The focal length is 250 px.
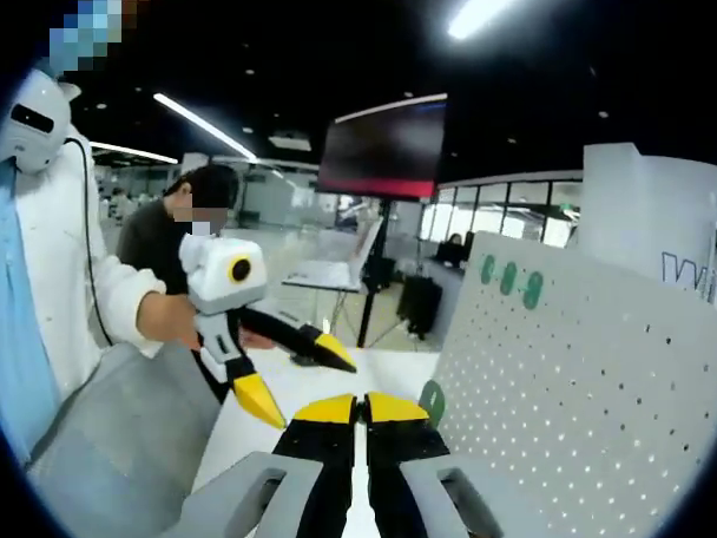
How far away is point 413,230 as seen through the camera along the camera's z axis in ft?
17.17

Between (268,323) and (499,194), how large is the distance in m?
4.91

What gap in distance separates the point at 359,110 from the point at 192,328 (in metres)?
0.92

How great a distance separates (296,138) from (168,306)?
17.215 ft

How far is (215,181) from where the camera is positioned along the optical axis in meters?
0.60

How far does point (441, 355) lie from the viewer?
1.405ft

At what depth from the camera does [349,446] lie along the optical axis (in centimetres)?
6.2

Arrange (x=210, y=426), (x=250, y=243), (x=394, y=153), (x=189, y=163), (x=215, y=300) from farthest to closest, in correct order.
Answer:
(x=189, y=163)
(x=394, y=153)
(x=210, y=426)
(x=250, y=243)
(x=215, y=300)

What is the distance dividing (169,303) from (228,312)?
0.314 ft

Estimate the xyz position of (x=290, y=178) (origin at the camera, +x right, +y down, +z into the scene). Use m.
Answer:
(-1.588, -2.124, 5.461)

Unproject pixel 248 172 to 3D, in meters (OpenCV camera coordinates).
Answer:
(-2.552, -2.243, 5.104)

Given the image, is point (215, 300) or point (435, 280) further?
point (435, 280)

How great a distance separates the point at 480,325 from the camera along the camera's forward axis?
0.33m

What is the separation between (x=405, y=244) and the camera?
16.230 ft

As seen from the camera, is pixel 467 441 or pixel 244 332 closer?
pixel 244 332

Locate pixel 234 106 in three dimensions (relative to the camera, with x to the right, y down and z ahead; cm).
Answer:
(-201.4, -264.7, 306.0)

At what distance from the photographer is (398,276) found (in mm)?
4402

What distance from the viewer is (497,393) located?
0.844ft

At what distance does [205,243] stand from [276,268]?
4.03 meters

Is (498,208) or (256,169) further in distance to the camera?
(256,169)

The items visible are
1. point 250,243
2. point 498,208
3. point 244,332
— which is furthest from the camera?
point 498,208

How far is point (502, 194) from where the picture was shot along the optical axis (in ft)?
12.98

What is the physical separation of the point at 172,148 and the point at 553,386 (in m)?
6.89
